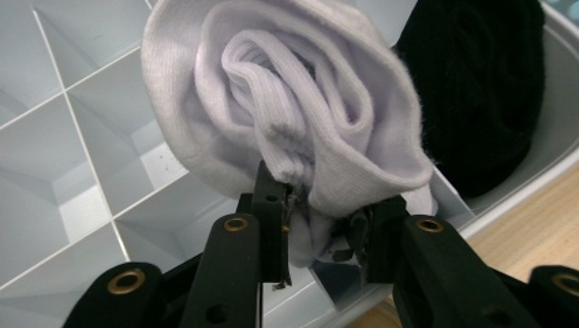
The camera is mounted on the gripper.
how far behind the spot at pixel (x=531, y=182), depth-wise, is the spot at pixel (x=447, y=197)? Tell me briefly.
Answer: The gap is 0.9 in.
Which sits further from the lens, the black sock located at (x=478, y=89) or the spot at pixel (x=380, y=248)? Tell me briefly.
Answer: I think the black sock located at (x=478, y=89).
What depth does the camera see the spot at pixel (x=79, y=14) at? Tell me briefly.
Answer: The spot at pixel (x=79, y=14) sits about 7.7 in away.
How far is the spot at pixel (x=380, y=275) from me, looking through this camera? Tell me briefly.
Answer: I'd say 3.0 in.
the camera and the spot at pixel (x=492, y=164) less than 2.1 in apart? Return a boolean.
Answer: false
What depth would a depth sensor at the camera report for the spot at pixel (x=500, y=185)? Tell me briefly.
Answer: It's about 4.5 in away.
